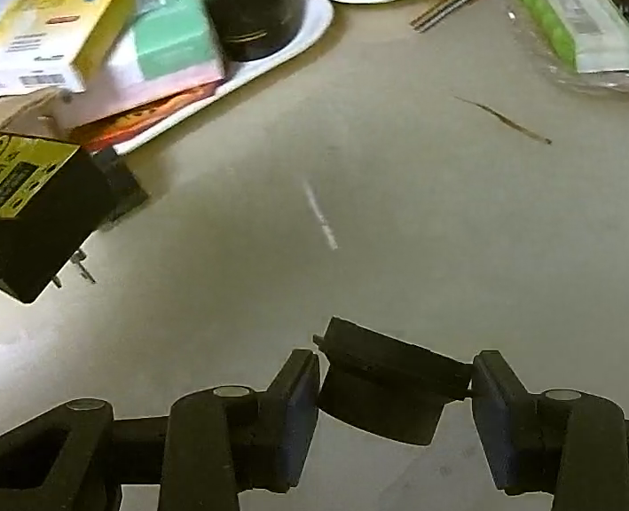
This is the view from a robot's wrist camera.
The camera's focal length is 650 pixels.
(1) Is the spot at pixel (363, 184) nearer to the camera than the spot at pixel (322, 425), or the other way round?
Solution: The closer one is the spot at pixel (322, 425).
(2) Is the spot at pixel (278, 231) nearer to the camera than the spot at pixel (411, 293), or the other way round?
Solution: The closer one is the spot at pixel (411, 293).
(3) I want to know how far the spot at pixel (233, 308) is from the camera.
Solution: Maybe 36.2cm.
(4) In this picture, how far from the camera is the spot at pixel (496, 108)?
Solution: Roughly 40.3cm.
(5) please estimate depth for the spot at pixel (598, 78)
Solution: Roughly 36.7cm.
